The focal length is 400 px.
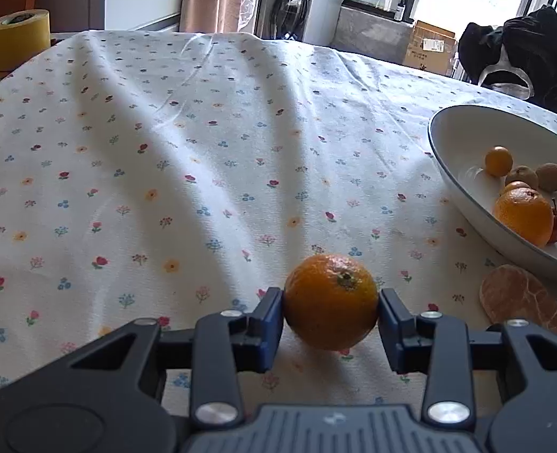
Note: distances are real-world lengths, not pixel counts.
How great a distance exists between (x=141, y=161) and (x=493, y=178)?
0.260 m

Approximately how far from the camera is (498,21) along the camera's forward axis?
2.161 metres

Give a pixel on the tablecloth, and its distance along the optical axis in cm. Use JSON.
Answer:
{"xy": [124, 168], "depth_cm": 23.4}

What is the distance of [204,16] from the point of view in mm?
1074

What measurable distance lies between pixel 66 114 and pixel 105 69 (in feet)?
0.245

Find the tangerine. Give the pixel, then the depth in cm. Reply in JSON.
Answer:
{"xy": [330, 301], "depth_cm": 13.0}

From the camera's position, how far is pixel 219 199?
22.4 centimetres

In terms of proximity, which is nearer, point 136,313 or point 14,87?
point 136,313

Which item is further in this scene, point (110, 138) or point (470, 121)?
point (470, 121)

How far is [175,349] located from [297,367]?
0.076 m

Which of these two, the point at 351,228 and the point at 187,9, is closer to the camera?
the point at 351,228

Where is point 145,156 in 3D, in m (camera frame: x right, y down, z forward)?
(-0.083, -0.042, 0.233)

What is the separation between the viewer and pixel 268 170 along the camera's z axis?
0.844ft

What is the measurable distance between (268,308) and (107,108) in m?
0.226

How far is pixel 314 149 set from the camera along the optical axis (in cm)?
27.1

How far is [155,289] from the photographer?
6.98 inches

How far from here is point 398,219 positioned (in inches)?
9.26

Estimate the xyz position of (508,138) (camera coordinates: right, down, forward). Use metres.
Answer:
(0.204, -0.077, 0.305)

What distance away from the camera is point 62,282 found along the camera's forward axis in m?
0.169
